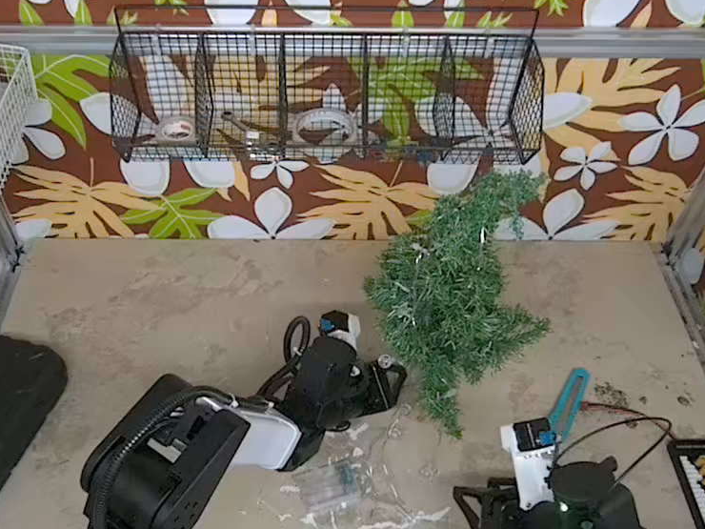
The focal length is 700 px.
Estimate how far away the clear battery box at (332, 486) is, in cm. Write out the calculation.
True span ≈ 9.4 cm
Endpoints: (299, 495), (366, 477)
Apparent span = √((366 − 299)² + (495 − 477)²) = 69 px
Distance = focal length × true span / apparent span = 700 × 9.4 / 69 = 95.4 cm
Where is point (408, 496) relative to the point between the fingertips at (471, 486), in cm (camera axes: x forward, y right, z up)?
10.4, -6.1, -3.8
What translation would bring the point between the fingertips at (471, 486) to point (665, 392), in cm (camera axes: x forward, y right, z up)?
21.2, 34.3, 9.1
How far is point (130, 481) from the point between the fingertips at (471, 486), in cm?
44.1
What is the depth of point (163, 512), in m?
0.560
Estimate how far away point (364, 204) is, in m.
1.204
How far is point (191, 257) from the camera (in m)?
1.232
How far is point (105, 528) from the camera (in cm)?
58.7
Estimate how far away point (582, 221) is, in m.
1.234
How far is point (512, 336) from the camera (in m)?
0.897
